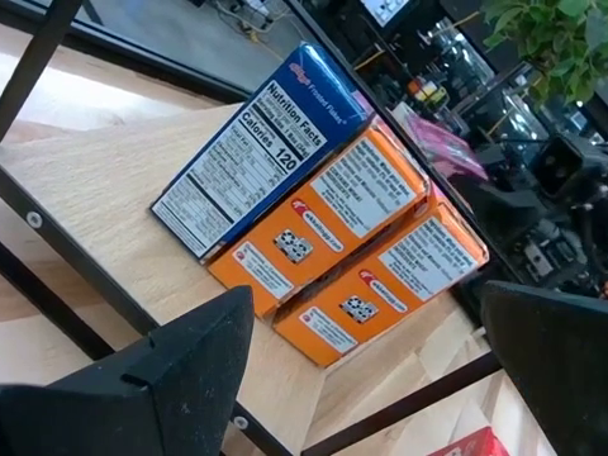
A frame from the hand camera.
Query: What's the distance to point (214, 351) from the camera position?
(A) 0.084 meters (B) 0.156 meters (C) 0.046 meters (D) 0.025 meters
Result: A
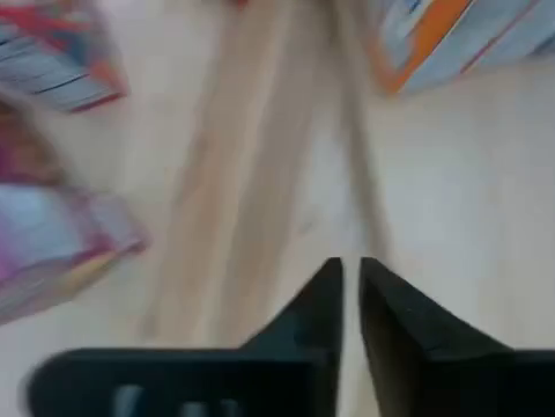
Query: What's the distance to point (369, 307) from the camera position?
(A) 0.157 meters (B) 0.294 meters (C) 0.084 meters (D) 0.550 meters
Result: C
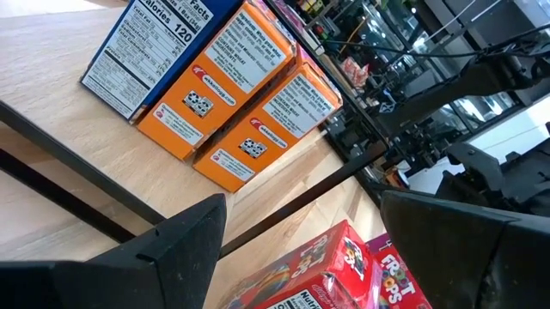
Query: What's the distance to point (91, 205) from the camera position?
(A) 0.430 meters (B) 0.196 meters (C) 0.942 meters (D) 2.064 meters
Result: B
